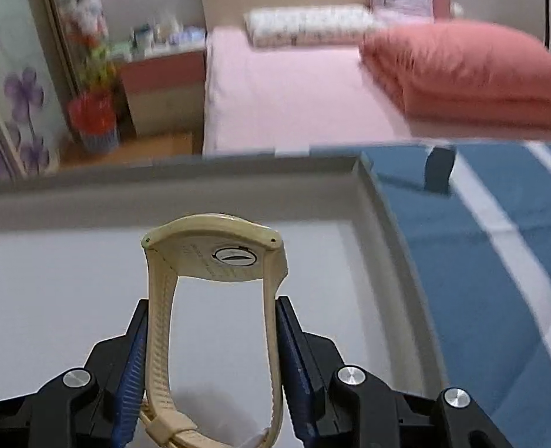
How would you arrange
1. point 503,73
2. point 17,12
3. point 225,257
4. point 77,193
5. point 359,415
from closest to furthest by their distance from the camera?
point 359,415 → point 225,257 → point 77,193 → point 503,73 → point 17,12

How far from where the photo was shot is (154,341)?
102mm

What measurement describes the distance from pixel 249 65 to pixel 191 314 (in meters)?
1.333

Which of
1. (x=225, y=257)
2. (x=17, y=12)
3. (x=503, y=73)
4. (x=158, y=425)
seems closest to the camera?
(x=158, y=425)

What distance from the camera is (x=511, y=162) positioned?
11.07 inches

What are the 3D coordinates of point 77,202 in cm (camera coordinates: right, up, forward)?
(-14.0, 1.5, 23.0)

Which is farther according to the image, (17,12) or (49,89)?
(49,89)

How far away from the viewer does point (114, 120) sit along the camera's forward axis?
1.709 m

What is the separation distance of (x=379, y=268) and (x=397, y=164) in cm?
11.8

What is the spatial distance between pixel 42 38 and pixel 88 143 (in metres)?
0.677

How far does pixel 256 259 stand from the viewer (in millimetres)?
119

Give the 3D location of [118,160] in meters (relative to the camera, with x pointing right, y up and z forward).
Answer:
(-0.774, 0.321, 1.673)

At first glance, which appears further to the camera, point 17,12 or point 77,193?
point 17,12

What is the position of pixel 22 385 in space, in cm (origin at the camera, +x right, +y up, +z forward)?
(-12.6, -8.5, 13.9)

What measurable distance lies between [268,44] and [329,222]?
4.853 ft

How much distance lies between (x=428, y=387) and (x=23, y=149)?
1.755m

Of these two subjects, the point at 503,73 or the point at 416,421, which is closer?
the point at 416,421

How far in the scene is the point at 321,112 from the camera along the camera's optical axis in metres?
1.016

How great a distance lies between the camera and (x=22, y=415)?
5.5 cm

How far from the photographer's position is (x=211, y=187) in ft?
0.762

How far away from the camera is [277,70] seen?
1276 mm

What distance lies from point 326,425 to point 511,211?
241mm

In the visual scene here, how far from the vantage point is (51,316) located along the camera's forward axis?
0.173m
